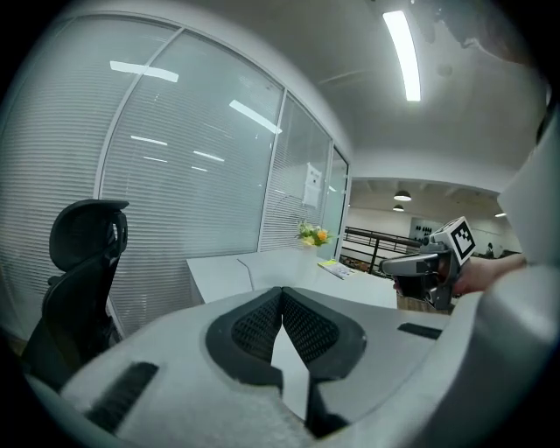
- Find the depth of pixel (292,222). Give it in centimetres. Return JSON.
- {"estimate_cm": 140.0}
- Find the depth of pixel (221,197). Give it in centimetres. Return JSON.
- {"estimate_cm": 83.7}
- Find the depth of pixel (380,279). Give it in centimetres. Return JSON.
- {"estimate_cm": 77.9}
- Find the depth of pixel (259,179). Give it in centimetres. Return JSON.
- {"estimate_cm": 102.9}
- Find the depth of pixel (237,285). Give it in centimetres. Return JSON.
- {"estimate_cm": 56.0}
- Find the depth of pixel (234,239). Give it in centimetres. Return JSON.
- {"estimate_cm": 95.3}
